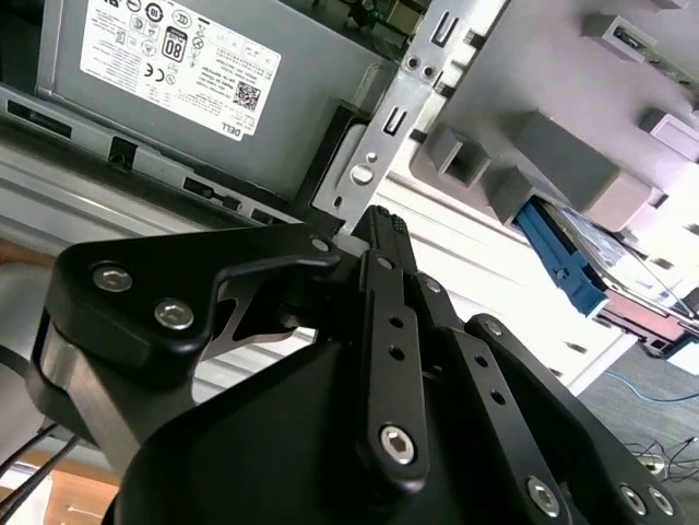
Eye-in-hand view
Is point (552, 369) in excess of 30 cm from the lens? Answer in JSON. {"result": true}
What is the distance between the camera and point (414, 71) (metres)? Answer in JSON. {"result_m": 0.166}
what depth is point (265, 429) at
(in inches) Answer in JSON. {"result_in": 2.6}
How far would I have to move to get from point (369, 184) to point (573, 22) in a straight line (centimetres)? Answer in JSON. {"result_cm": 22.7}
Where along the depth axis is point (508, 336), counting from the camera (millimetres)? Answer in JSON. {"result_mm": 116}
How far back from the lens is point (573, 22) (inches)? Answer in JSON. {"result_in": 11.8}
